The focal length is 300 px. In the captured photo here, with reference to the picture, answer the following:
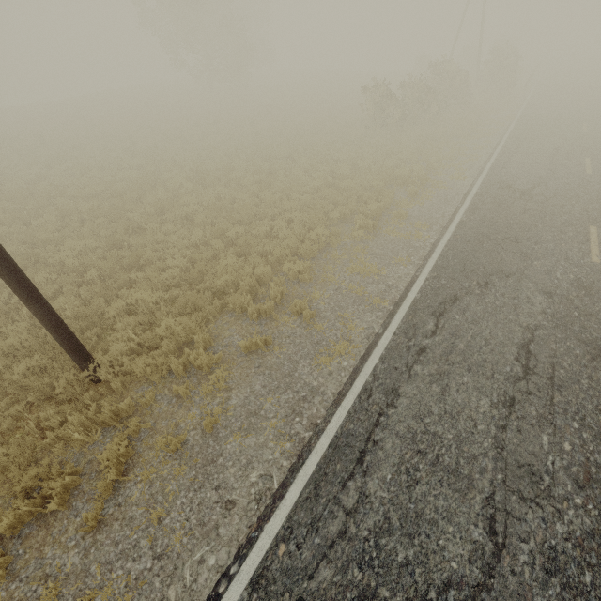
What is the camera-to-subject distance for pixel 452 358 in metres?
5.88

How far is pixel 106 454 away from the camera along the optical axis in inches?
181

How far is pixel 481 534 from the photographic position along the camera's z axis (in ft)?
12.5

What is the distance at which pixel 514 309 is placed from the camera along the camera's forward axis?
6.75m

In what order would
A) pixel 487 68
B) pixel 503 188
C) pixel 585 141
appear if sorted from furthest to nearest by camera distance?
1. pixel 487 68
2. pixel 585 141
3. pixel 503 188

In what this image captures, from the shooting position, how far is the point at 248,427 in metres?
5.25

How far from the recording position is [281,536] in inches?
156

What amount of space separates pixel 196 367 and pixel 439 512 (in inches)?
187

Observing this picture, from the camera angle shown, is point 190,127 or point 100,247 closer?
point 100,247

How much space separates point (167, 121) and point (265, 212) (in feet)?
60.8

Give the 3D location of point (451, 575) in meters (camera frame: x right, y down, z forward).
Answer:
(1.78, 3.23, 3.54)

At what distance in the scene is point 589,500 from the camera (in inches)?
158

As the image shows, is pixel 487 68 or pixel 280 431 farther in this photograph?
pixel 487 68

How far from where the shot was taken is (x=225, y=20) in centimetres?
2914

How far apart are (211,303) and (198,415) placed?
3.27 m

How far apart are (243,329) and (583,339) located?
7066mm

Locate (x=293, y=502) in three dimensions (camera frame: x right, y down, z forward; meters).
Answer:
(-0.10, 2.85, 4.24)

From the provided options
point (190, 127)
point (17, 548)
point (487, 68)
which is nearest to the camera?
point (17, 548)

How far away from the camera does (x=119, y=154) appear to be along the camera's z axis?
18125 mm

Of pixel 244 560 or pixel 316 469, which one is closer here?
pixel 244 560

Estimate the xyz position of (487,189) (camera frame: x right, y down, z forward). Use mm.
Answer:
(7394, -4392, 11859)
